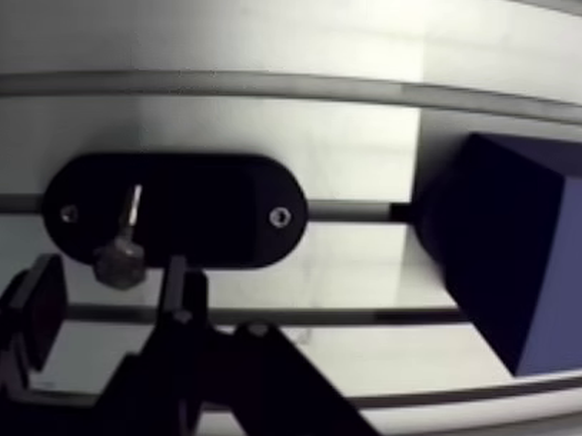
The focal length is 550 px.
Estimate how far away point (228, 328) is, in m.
0.243
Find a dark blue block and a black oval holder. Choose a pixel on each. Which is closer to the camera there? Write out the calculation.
Dark blue block: pixel (552, 248), depth ≈ 15.3 cm
Black oval holder: pixel (209, 212), depth ≈ 20.7 cm
Depths: 15.3 < 20.7
Closer to the camera: dark blue block
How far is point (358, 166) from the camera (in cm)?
21.5
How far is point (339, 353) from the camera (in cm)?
24.5
